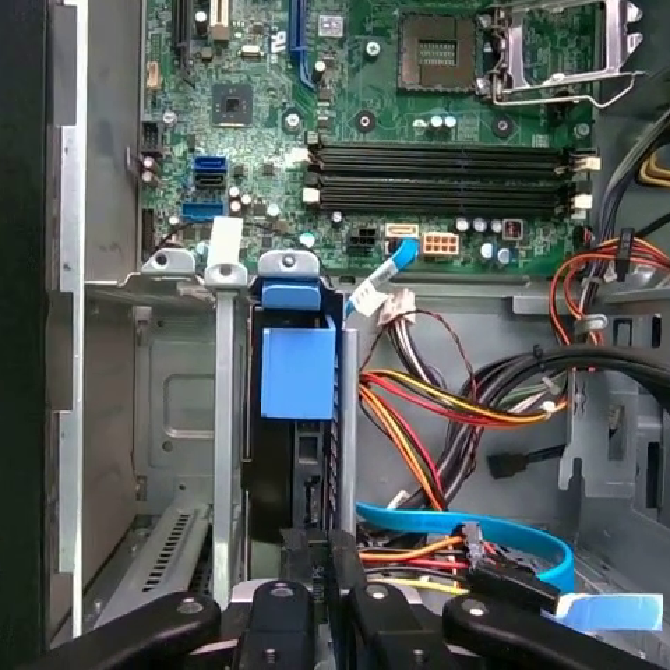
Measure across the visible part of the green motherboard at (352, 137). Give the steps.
True size ~ 24.0 cm
Endpoints: (143, 137), (591, 137)
Apparent size = 591 - 143 = 448 px
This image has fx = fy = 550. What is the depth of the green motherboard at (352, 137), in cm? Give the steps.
Distance = focal length * true size / apparent size = 550 * 24.0 / 448 = 29.5 cm
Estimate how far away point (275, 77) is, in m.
0.295
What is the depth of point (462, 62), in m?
0.295
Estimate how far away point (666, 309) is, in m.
0.239
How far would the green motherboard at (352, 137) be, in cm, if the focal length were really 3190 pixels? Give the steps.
Distance = focal length * true size / apparent size = 3190 * 24.0 / 448 = 170.9 cm
